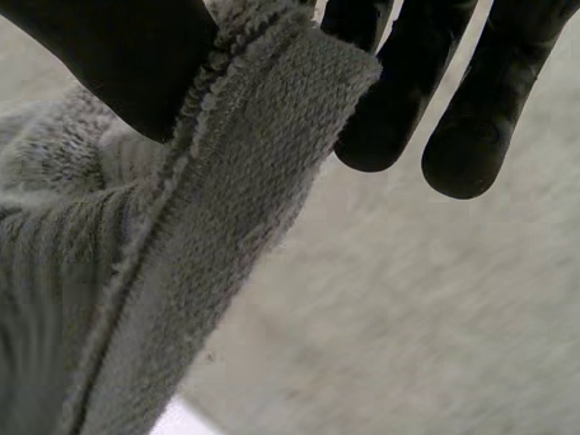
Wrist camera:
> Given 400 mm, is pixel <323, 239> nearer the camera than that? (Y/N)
N
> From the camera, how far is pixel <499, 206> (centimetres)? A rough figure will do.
Depth: 65 cm.
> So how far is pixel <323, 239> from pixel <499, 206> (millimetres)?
About 234 mm.
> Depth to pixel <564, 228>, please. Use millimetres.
Somewhere near 637 mm.
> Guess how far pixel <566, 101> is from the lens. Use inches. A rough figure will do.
Approximately 25 in.
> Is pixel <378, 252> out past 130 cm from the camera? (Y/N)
N
